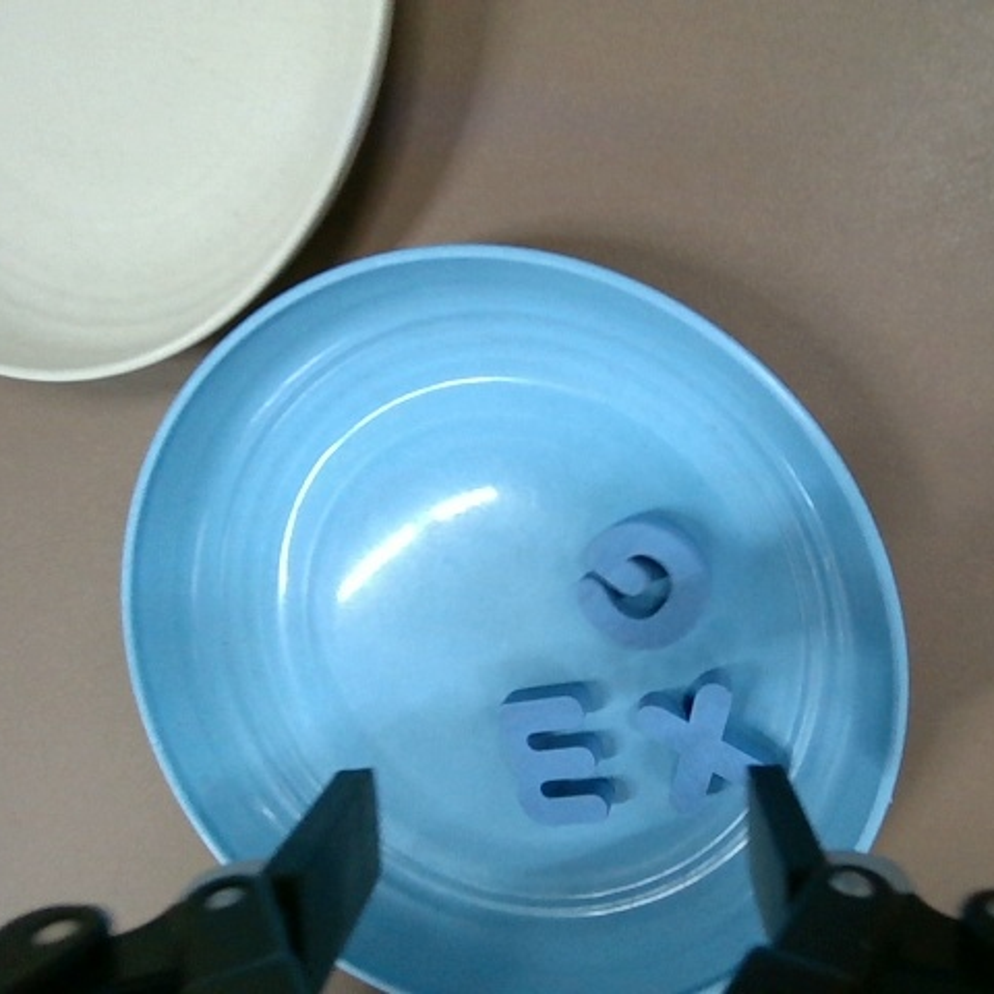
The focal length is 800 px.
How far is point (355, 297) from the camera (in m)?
0.181
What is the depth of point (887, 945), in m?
0.099
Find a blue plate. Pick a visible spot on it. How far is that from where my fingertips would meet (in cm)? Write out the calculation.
Where the fingertips would meet: pixel (562, 792), depth ≈ 16.4 cm
Blue plate: pixel (392, 485), depth ≈ 21.1 cm
Ahead = object depth − fingertip depth = 21.1 − 16.4 = 4.7 cm
Right of the fingertips ≈ -4.8 cm
Down from the fingertips ≈ -6.4 cm
Straight-line distance = √(ahead² + right² + down²) = √(4.7² + (-4.8)² + (-6.4)²) = 9.3 cm
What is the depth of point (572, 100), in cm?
18.9
